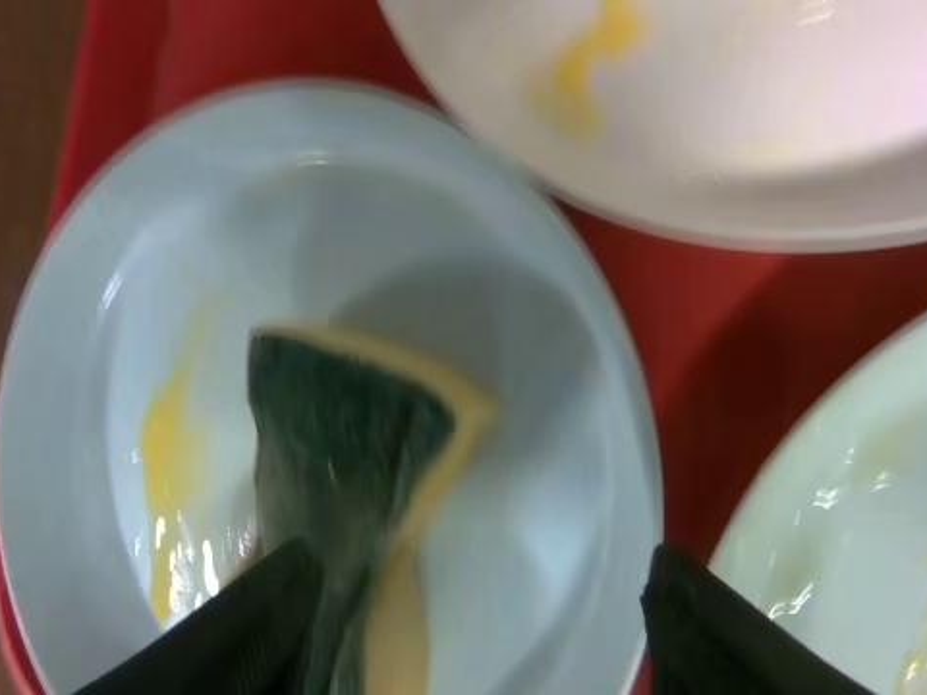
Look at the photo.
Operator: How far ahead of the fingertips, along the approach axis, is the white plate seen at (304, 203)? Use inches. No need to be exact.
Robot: 4 in
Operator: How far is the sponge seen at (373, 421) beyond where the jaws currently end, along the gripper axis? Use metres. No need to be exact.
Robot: 0.04 m
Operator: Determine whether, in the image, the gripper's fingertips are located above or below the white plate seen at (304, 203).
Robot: below
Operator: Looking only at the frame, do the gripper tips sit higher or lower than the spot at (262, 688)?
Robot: higher
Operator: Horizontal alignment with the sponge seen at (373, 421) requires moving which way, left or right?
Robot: left
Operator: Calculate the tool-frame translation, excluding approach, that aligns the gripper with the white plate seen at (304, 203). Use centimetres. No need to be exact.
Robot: left by 5 cm / up by 4 cm
